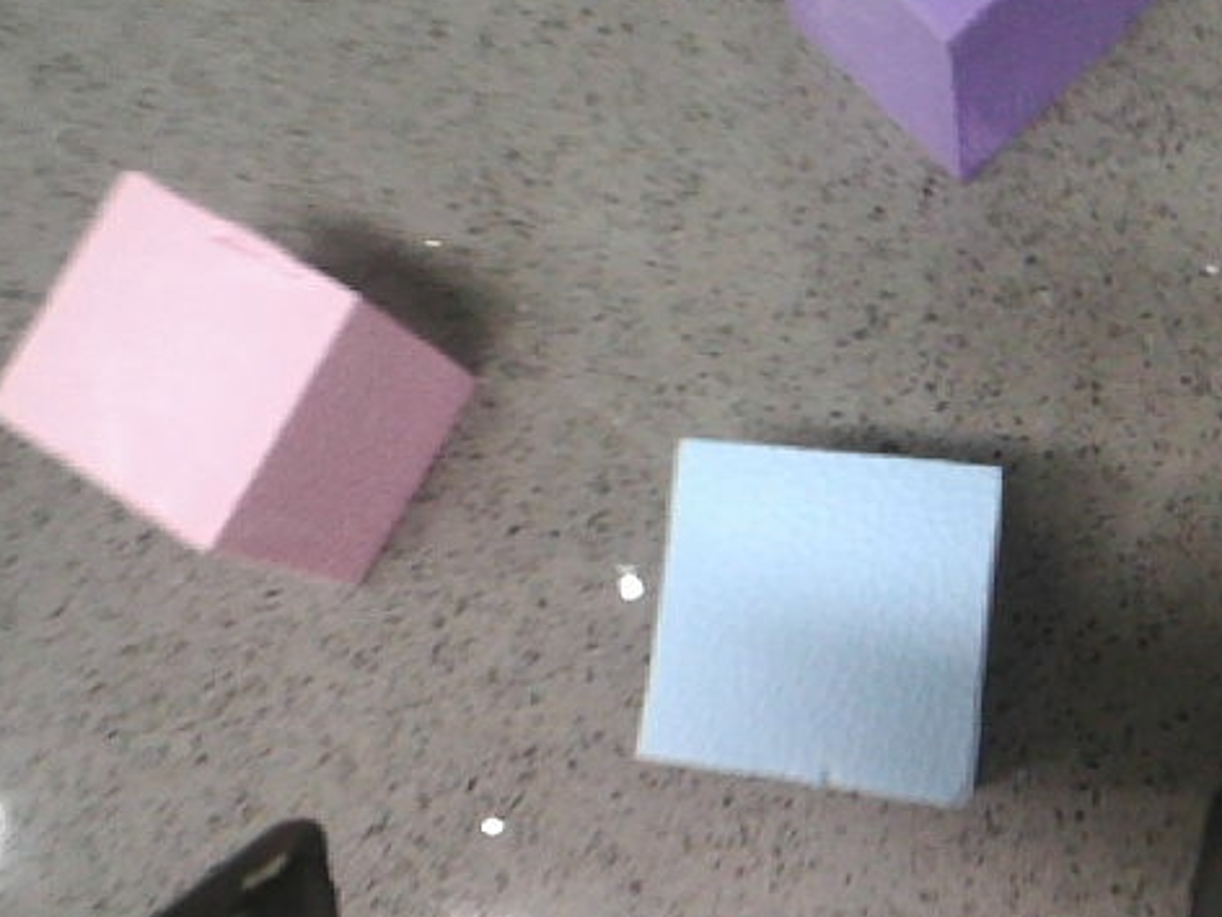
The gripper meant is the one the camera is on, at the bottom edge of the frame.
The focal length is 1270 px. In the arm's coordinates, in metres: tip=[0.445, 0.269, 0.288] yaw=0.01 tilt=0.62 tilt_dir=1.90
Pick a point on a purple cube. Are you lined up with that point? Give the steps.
Purple cube: at (961, 50)
Where the gripper would land if lowered straight down: (956, 869)
Gap right in the picture ≈ 0.015 m
Gap up in the picture ≈ 0.152 m
Picture right, in the arm's axes = (cos(yaw), sin(yaw)) = (cos(0.01), sin(0.01)) = (1.000, 0.010)
Picture up, in the arm's axes = (-sin(yaw), cos(yaw)) = (-0.010, 1.000)
Move = gap right × picture right + gap up × picture up = 0.015 × (1.000, 0.010) + 0.152 × (-0.010, 1.000) = (0.013, 0.152) m
New position = tip + move = (0.445, 0.269) + (0.013, 0.152) = (0.458, 0.421) m
Distance to move = √(0.013² + 0.152²) = 0.153 m
Lined up (within 0.02 m)? 0.153 ≥ 0.02, so no
